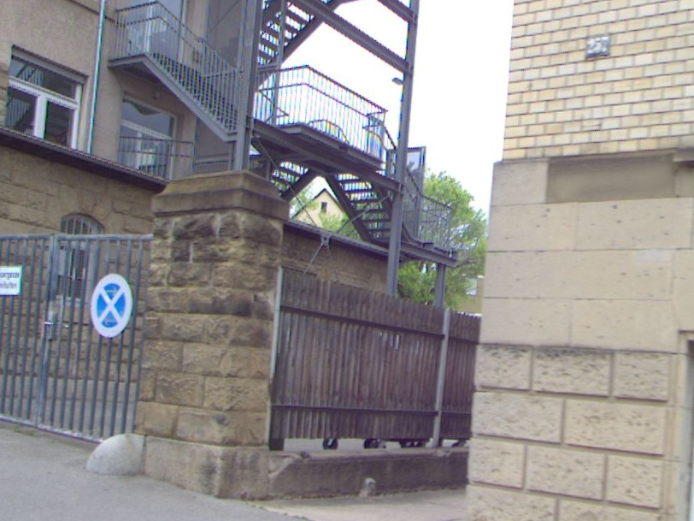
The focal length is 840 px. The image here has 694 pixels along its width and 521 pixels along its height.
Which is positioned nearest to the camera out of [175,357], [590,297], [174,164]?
[590,297]

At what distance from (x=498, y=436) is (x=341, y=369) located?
10.5 ft

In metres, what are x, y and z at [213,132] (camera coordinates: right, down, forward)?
(-2.74, -2.56, 18.69)

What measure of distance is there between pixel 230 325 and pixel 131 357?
27.5 feet

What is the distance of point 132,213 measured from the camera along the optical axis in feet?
49.8

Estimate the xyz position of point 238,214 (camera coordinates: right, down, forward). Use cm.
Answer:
(-88, -35, 729)

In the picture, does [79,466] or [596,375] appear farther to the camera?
[79,466]

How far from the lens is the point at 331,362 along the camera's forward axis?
27.5 feet

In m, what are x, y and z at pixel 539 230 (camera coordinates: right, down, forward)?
(1.29, -0.19, 5.55)

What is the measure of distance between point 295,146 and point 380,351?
30.2 feet

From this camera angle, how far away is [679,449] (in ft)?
15.7

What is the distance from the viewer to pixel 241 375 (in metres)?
7.22

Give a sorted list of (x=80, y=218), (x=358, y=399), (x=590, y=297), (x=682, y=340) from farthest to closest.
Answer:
1. (x=80, y=218)
2. (x=358, y=399)
3. (x=590, y=297)
4. (x=682, y=340)

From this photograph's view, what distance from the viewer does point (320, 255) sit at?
62.5 ft

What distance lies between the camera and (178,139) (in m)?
23.1

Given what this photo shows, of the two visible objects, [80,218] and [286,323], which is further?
[80,218]

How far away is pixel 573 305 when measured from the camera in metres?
5.31

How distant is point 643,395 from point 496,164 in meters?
1.82

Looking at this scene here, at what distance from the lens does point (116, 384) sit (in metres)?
14.9

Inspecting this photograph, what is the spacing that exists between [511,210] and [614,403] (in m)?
1.45

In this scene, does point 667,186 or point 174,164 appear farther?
point 174,164

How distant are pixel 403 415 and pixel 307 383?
5.61 ft

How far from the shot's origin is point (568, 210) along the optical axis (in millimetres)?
5435
